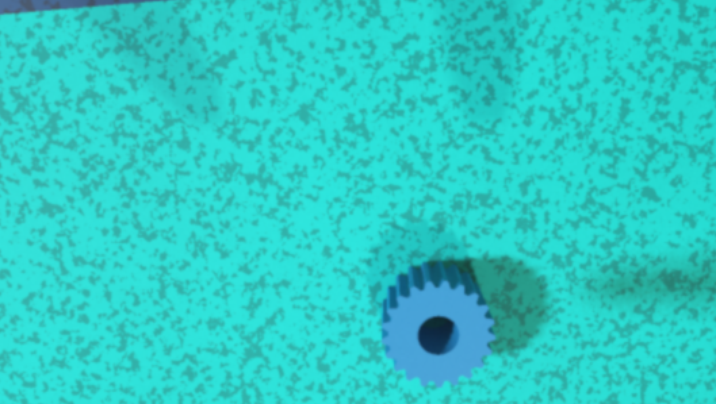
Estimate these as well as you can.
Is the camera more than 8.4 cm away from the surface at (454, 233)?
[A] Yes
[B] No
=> [A] Yes
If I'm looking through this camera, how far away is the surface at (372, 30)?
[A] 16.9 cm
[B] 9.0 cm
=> [A] 16.9 cm
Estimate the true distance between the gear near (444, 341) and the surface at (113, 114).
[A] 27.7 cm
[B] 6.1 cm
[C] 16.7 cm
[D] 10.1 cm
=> [D] 10.1 cm
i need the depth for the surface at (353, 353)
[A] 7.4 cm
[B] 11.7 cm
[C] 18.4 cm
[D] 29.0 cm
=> [C] 18.4 cm
